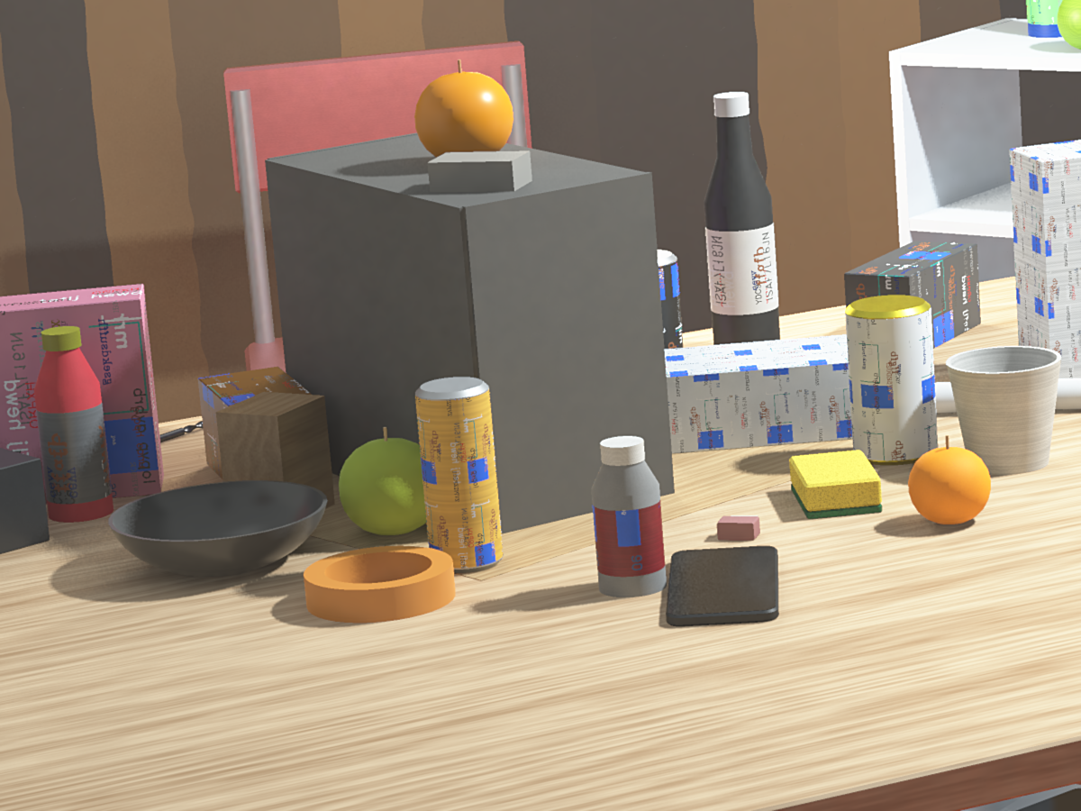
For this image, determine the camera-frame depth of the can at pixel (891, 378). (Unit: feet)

I'd estimate 8.8 feet.

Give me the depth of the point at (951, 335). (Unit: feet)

Approximately 10.1 feet.

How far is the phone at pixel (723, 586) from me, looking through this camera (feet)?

The depth is 7.8 feet.

